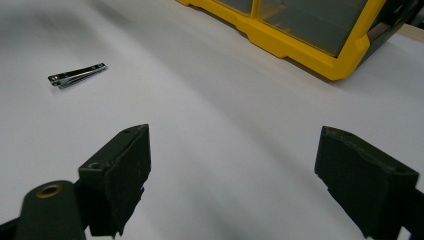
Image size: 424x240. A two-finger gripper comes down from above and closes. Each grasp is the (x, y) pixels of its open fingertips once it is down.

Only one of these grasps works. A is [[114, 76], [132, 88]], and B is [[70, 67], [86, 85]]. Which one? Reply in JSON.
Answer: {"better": "B", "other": "misses"}

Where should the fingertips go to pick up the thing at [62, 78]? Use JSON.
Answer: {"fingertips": [[74, 69], [86, 82]]}

